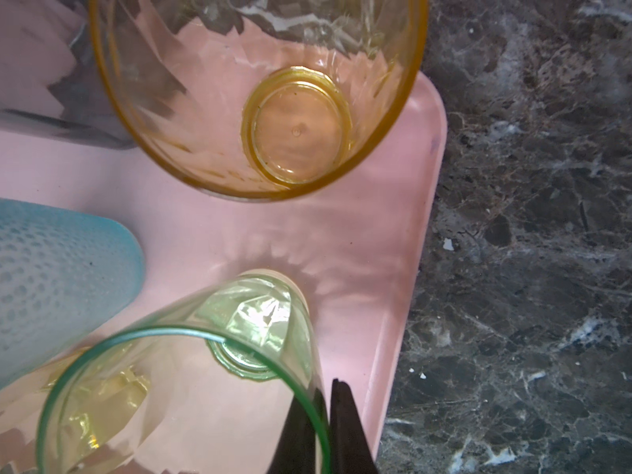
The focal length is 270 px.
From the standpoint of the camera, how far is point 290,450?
61 millimetres

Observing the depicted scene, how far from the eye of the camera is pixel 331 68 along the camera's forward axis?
15.1 cm

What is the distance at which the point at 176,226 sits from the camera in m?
0.165

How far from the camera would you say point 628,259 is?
0.155 m

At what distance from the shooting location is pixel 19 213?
0.351ft

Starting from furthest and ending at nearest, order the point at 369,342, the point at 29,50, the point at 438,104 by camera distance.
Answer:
the point at 369,342 > the point at 438,104 > the point at 29,50

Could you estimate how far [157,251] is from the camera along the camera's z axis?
167 mm

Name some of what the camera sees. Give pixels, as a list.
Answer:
- short yellow-green tumbler [255,312]

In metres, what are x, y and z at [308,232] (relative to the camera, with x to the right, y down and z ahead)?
(-0.005, -0.002, 0.161)

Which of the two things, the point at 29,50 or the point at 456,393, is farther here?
the point at 456,393

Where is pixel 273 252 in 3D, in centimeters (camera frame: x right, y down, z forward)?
(-2.6, 0.9, 16.3)

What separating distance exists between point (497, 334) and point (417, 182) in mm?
102

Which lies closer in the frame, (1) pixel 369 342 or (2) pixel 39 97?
(2) pixel 39 97

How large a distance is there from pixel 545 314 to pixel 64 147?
1.012 feet

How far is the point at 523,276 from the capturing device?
0.159 m

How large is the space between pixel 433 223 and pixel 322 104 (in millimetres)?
93

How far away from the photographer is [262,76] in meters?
0.157

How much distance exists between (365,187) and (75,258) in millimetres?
145
